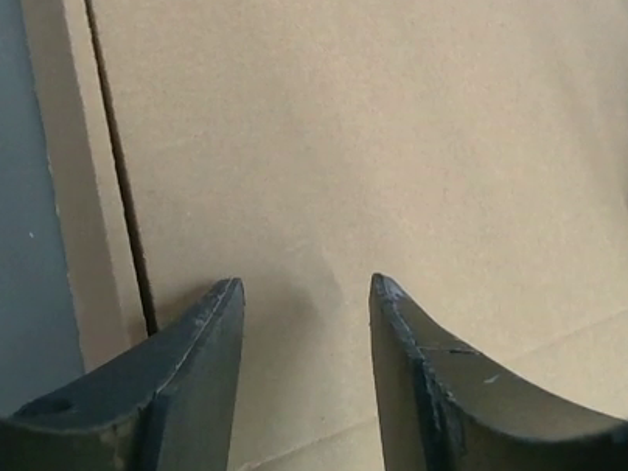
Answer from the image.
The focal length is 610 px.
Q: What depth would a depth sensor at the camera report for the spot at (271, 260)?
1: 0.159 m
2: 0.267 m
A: 1
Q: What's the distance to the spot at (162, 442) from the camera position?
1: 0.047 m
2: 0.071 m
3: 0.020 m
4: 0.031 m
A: 2
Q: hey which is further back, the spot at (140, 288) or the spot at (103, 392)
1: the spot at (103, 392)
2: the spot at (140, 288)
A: 2
